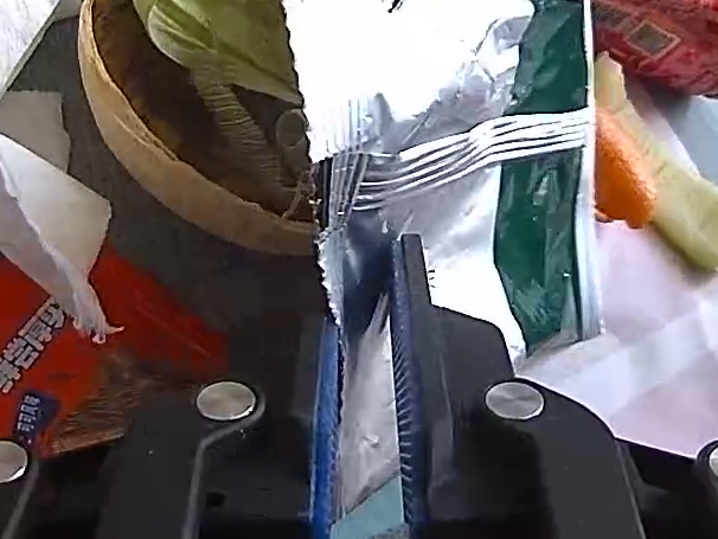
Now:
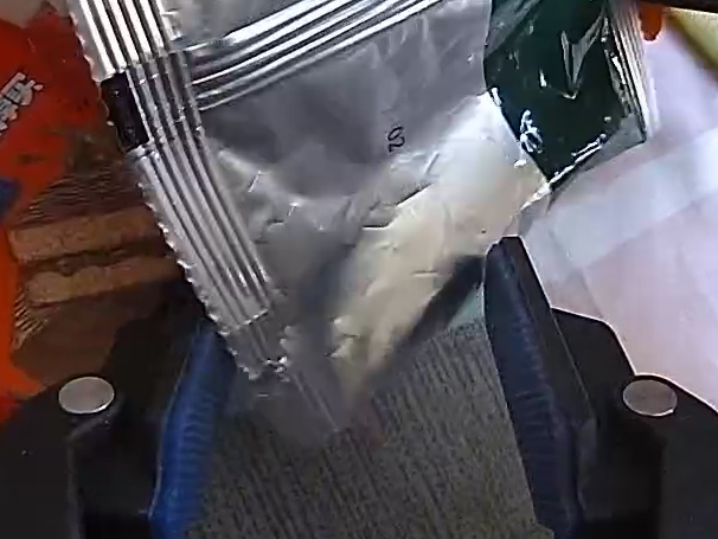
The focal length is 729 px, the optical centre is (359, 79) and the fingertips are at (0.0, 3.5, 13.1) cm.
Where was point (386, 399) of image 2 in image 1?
out of view
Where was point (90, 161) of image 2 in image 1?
[120, 379]
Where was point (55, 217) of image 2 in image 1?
[91, 428]
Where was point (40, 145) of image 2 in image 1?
[75, 364]
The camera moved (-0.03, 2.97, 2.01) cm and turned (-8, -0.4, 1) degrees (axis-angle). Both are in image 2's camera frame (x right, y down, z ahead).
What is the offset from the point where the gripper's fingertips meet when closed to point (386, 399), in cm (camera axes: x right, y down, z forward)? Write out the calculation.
In image 1: out of view, so can't triangulate
Estimated depth ≈ 13.3 cm
Right of the camera ≈ 0.5 cm
Down from the camera ≈ 6.3 cm
From the fingertips = (right, down, depth) - fingertips = (0.5, 6.3, 13.3) - (0.0, 3.5, 13.1) = (0.5, 2.8, 0.2) cm
Between the fingers? no
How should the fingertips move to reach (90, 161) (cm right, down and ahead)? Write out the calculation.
In image 1: (120, 379)
Lens distortion: too large to triangulate
Estimated depth ≈ 12.1 cm
Right of the camera ≈ -4.7 cm
Down from the camera ≈ 1.4 cm
From the fingertips = (right, down, depth) - fingertips = (-4.7, 1.4, 12.1) - (0.0, 3.5, 13.1) = (-4.7, -2.1, -1.0) cm
Between the fingers? no
